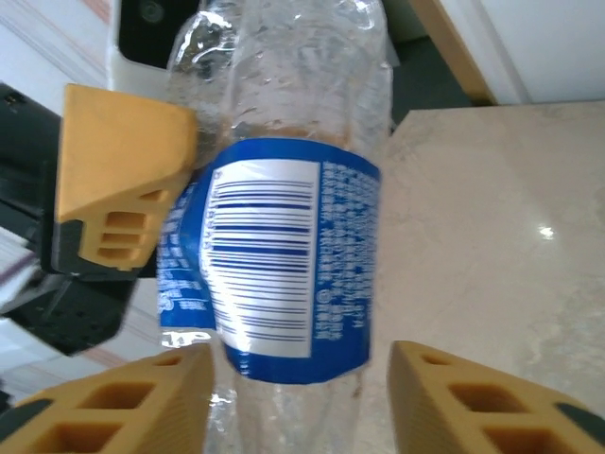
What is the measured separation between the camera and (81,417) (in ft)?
0.193

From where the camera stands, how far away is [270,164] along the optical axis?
7.2 cm

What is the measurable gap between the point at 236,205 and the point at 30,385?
0.819 metres

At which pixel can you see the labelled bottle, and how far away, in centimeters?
(284, 245), 6.8 centimeters

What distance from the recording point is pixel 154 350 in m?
0.795

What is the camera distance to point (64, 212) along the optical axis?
0.088 meters

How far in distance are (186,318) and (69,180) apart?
0.044 meters

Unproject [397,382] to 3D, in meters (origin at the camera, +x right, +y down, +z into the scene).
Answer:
(0.023, 0.037, 0.086)

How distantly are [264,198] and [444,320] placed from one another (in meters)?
0.458

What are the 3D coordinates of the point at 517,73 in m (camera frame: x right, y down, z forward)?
(0.352, -0.245, 0.597)

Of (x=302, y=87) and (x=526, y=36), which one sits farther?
(x=526, y=36)

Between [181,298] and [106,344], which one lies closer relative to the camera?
[181,298]

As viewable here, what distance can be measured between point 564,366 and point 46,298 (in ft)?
1.437

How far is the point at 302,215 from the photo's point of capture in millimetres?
70

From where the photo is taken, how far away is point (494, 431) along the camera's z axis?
0.188 feet

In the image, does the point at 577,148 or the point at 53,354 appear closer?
the point at 53,354

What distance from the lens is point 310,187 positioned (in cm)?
7.0

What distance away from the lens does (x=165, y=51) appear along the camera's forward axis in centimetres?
14.8
